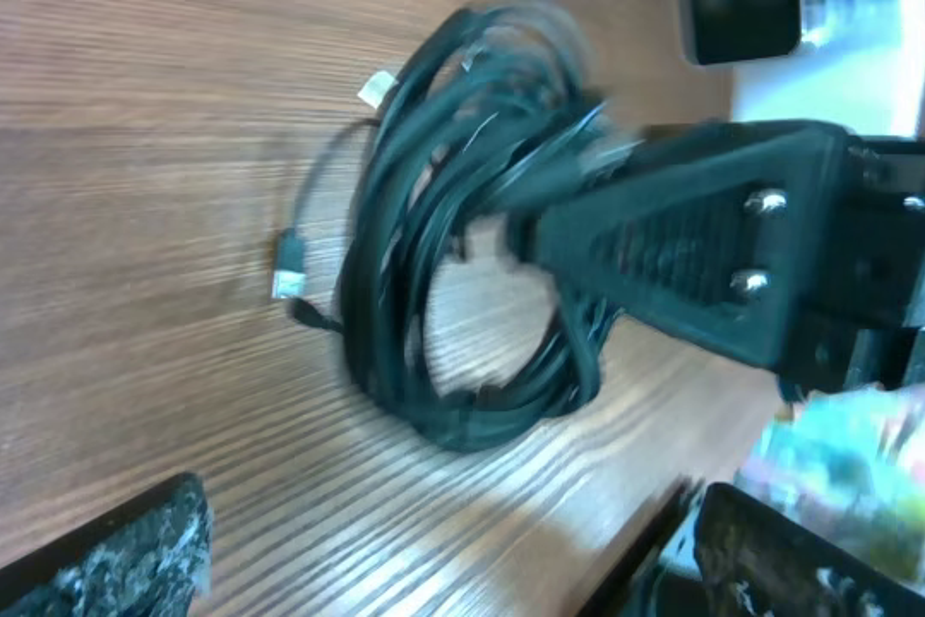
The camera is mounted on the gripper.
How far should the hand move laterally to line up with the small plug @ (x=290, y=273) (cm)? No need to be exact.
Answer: Left by 8 cm.
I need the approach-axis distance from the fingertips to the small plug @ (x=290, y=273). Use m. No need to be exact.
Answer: 0.17 m.
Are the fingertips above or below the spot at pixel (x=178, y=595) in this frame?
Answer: Above.
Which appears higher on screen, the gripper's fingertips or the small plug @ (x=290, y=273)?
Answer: The small plug @ (x=290, y=273).
